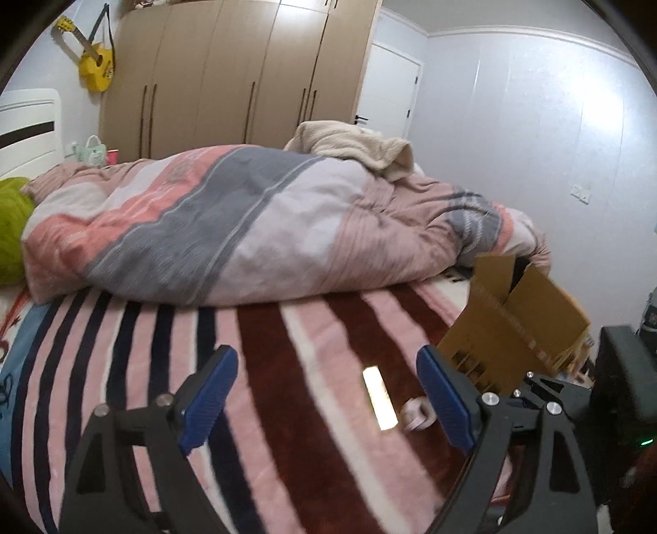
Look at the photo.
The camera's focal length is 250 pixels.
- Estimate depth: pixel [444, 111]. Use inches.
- 80 inches
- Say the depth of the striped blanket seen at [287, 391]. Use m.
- 0.28 metres
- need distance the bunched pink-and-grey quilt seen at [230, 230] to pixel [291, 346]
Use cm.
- 21 centimetres
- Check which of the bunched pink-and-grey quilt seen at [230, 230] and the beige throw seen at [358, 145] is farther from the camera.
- The beige throw
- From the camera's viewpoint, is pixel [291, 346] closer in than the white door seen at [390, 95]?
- Yes
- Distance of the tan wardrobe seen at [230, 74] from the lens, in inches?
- 51 inches
